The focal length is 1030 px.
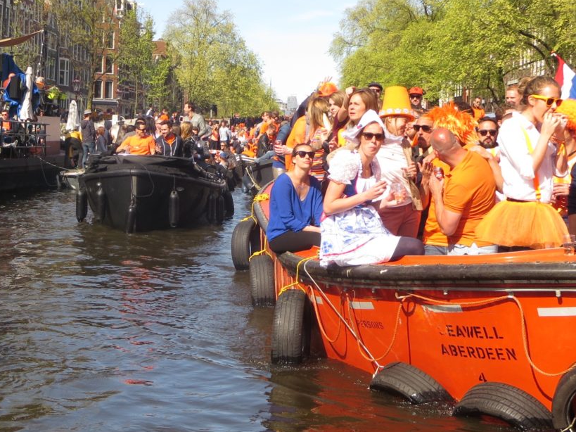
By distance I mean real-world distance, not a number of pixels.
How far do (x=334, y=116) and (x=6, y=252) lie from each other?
20.8ft

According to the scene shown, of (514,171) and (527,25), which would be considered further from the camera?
(527,25)

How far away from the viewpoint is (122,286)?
12.1 metres

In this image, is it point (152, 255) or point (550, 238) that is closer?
point (550, 238)

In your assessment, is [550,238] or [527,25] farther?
[527,25]

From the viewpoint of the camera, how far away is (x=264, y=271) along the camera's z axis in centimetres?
1105

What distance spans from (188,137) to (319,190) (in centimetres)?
1214

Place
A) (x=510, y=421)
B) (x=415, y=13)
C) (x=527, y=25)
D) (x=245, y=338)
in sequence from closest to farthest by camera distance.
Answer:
1. (x=510, y=421)
2. (x=245, y=338)
3. (x=527, y=25)
4. (x=415, y=13)

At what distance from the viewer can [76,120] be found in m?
39.9

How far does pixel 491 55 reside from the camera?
40.7 m

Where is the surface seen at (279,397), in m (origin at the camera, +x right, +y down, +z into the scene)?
(-0.06, 1.28, 7.37)

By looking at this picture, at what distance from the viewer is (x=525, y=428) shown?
6.24m

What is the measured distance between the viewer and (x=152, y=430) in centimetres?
655

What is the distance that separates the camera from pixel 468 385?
6642mm

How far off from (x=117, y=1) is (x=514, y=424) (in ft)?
185

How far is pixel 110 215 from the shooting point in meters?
18.1

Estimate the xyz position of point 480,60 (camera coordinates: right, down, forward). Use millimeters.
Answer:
(7607, -6135, 41084)

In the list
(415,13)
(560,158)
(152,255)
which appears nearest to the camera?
(560,158)

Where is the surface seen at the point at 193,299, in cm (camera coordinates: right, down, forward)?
(-105, 93, 1152)

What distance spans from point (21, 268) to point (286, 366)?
5.97 meters

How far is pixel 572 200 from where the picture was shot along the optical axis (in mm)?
7289

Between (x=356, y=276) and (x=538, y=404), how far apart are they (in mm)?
1494

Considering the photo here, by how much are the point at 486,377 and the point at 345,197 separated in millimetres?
1711
